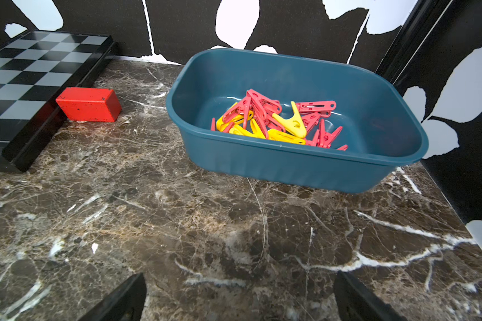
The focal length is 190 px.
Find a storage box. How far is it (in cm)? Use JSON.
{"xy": [291, 172], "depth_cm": 19.2}
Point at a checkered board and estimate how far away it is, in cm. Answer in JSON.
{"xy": [22, 79], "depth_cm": 24.4}
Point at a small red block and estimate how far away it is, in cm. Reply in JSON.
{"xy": [89, 103], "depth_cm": 23.4}
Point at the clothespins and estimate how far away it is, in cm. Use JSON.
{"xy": [277, 123], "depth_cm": 25.7}
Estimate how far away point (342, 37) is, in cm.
35.4
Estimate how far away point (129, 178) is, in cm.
20.5
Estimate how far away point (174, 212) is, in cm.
18.7
